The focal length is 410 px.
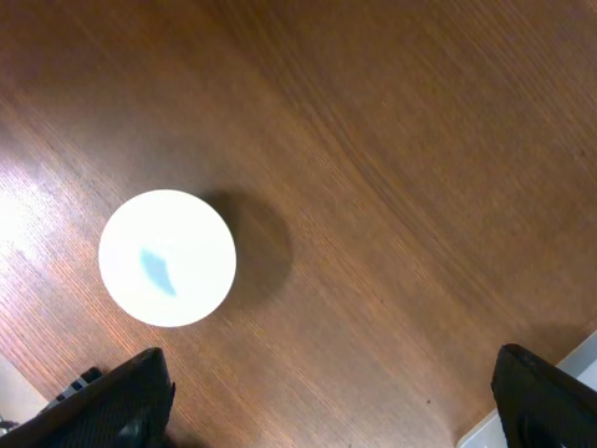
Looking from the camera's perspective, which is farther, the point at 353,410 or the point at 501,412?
the point at 353,410

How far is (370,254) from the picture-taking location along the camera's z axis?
391 mm

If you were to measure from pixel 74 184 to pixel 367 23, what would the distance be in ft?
1.067

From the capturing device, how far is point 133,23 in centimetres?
40.1

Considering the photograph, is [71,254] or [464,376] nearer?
[464,376]

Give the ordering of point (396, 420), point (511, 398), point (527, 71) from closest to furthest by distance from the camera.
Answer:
point (511, 398) < point (527, 71) < point (396, 420)

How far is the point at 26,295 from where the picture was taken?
42.9cm

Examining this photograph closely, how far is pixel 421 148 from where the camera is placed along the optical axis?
0.380m

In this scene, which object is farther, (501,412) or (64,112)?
(64,112)

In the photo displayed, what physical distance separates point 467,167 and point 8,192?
451mm

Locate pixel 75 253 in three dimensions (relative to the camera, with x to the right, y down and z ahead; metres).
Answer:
(-0.220, 0.029, 0.421)

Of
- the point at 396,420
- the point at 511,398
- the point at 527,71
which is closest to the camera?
the point at 511,398

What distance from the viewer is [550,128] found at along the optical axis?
0.366 m

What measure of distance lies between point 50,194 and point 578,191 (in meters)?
0.518

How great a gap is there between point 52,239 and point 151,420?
0.396 metres

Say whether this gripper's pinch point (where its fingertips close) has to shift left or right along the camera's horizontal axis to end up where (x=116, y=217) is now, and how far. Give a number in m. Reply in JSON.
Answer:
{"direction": "left", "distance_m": 0.170}

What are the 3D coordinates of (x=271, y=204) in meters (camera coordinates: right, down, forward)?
(-0.025, -0.019, 0.398)

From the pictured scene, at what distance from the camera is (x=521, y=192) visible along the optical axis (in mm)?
372

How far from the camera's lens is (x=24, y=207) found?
42.3cm

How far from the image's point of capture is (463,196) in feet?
1.240

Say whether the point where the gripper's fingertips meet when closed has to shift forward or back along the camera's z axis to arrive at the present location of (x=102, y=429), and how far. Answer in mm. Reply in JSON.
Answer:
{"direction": "back", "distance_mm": 23}

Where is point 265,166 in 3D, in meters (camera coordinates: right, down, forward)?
(-0.031, -0.056, 0.396)

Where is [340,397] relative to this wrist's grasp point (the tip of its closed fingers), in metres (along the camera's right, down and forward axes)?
(0.034, 0.140, 0.307)

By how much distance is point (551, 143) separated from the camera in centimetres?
36.7

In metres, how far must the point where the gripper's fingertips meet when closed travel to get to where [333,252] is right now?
0.300

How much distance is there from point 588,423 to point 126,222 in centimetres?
38.5

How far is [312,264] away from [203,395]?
0.569 ft
